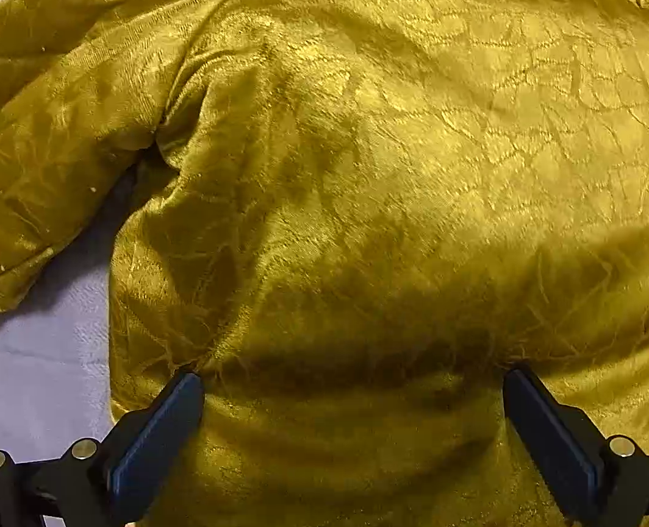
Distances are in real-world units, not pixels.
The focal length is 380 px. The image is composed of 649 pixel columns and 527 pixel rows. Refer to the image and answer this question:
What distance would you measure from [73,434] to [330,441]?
125mm

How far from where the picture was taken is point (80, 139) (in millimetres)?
95

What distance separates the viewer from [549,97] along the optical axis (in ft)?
0.310

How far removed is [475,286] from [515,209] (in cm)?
2.3

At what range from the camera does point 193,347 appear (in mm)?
105

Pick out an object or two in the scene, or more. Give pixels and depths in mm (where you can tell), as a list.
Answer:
- purple floral sheet [19,376]
- gold padded jacket [415,127]: 93 mm

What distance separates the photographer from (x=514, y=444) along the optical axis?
0.098 meters

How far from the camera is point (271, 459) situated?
102 millimetres

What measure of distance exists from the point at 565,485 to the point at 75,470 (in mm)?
107

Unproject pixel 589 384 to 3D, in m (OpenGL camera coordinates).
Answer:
(0.084, -0.040, -0.095)

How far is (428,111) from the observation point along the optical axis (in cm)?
9.4

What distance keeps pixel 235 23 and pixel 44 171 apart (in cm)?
7.6

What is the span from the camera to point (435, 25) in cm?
9.7

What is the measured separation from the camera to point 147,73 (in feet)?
0.308

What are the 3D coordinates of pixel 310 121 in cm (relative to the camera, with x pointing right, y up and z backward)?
(-0.4, 3.7, -9.5)
